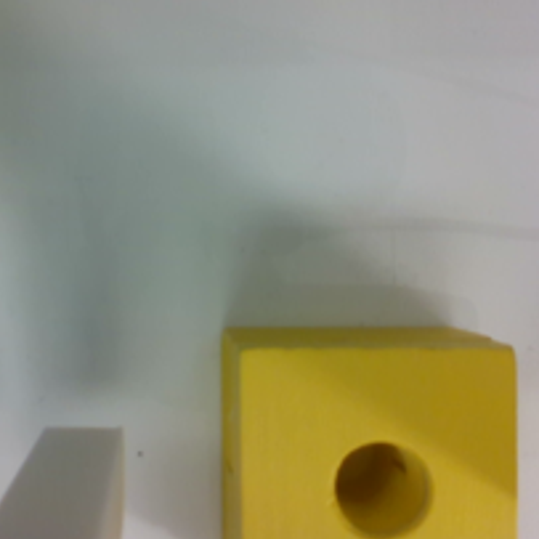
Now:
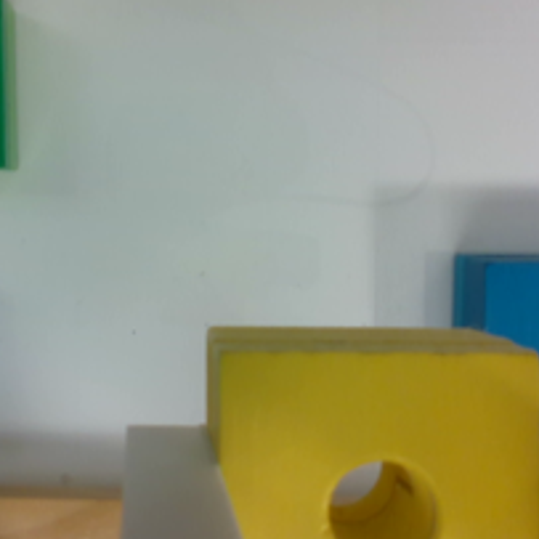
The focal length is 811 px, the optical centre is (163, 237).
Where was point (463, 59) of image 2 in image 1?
out of view
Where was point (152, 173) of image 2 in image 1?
[166, 166]
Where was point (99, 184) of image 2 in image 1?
[71, 185]
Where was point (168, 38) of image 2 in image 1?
out of view
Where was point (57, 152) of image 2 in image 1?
out of view
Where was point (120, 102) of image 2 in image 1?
[109, 38]
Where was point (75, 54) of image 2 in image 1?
out of view
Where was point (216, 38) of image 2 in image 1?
out of view
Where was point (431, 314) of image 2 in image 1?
out of view
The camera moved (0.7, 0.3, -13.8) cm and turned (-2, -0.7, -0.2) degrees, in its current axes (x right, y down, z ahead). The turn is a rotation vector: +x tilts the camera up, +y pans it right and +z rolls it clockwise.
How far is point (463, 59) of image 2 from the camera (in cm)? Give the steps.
In image 1: out of view, so can't triangulate
Depth by eye ~ 31.2 cm
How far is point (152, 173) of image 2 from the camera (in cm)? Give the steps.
In image 1: (166, 166)
Lens distortion: small
With the camera's turn undone = (166, 166) rotated by (2, 0.7, 0.2) degrees = (176, 137)
Shift in y = 137 - 173 = -36 px
Pixels from centre = 137 - 237 = -100 px
Depth = (focal length * move down - pixels from centre * move ahead) / shift = (811 * 0.3 - (-100) * (-13.8)) / (-36) = (243.3 - 1380) / (-36) = -1136.7 / (-36) = 31.6 cm
